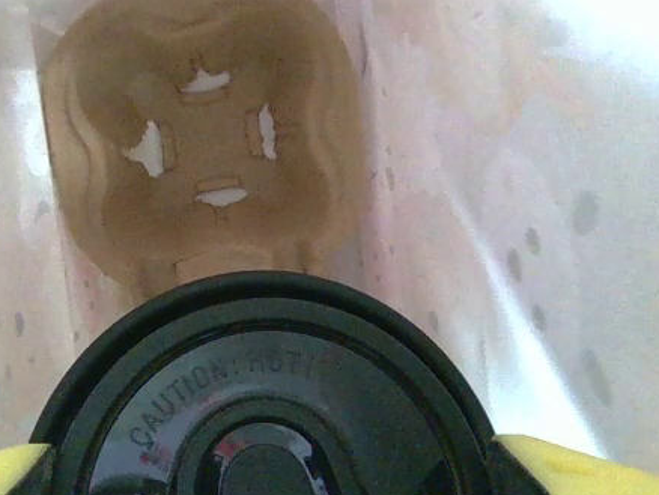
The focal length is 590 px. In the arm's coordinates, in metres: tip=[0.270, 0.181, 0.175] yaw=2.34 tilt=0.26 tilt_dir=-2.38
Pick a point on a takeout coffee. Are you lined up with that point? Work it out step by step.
Takeout coffee: at (267, 465)
Where the gripper would land: (272, 469)
Gap right in the picture ≈ 0.000 m
Gap up in the picture ≈ 0.004 m
Picture right, in the arm's axes = (cos(yaw), sin(yaw)) = (cos(2.34), sin(2.34)) = (-0.696, 0.718)
Picture up, in the arm's axes = (-sin(yaw), cos(yaw)) = (-0.718, -0.696)
Move = gap right × picture right + gap up × picture up = 0.000 × (-0.696, 0.718) + 0.004 × (-0.718, -0.696) = (-0.003, -0.003) m
New position = tip + move = (0.270, 0.181) + (-0.003, -0.003) = (0.267, 0.178) m
Distance to move = √((-0.003)² + (-0.003)²) = 0.004 m
Lined up (within 0.02 m)? 0.004 < 0.02, so yes
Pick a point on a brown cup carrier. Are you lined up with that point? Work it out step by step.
Brown cup carrier: at (205, 127)
Where the gripper would land: (272, 469)
Gap right in the picture ≈ -0.025 m
Gap up in the picture ≈ 0.058 m
Picture right, in the arm's axes = (cos(yaw), sin(yaw)) = (cos(2.34), sin(2.34)) = (-0.696, 0.718)
Picture up, in the arm's axes = (-sin(yaw), cos(yaw)) = (-0.718, -0.696)
Move = gap right × picture right + gap up × picture up = -0.025 × (-0.696, 0.718) + 0.058 × (-0.718, -0.696) = (-0.024, -0.058) m
New position = tip + move = (0.270, 0.181) + (-0.024, -0.058) = (0.246, 0.123) m
Distance to move = √((-0.024)² + (-0.058)²) = 0.063 m
Lined up (within 0.02 m)? 0.063 ≥ 0.02, so no
